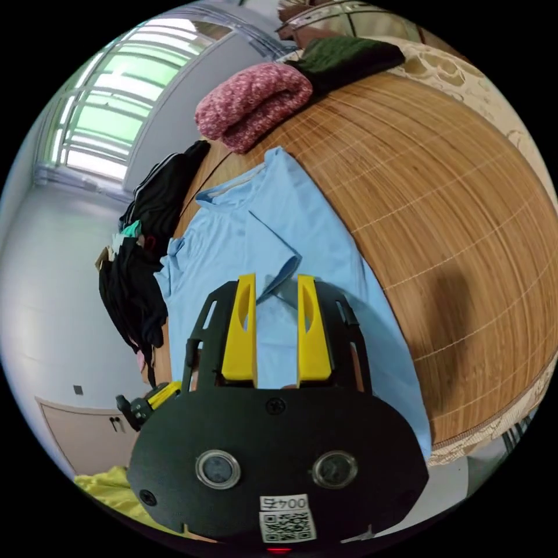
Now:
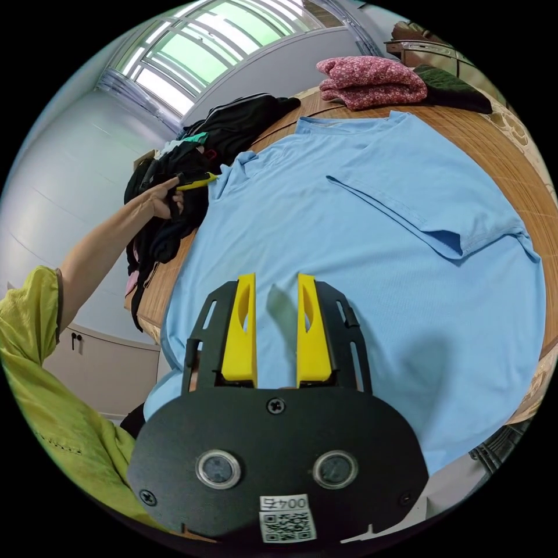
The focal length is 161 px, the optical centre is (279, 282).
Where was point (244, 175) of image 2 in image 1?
[179, 270]
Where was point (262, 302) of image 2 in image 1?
hidden
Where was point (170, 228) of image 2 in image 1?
[149, 319]
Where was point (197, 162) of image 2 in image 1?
[142, 259]
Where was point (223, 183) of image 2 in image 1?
[168, 280]
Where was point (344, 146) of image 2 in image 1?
[230, 234]
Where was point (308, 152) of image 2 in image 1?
[210, 243]
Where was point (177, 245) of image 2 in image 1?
[161, 334]
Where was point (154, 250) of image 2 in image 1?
[146, 338]
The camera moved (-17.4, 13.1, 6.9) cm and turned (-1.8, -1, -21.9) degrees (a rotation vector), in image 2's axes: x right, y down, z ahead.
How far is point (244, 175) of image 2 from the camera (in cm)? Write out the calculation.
Match in image 1: (179, 270)
Lens distortion: too large to triangulate
Depth by eye ≈ 38.6 cm
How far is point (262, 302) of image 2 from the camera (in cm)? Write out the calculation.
Match in image 1: hidden, so can't triangulate
Depth by eye ≈ 20.7 cm
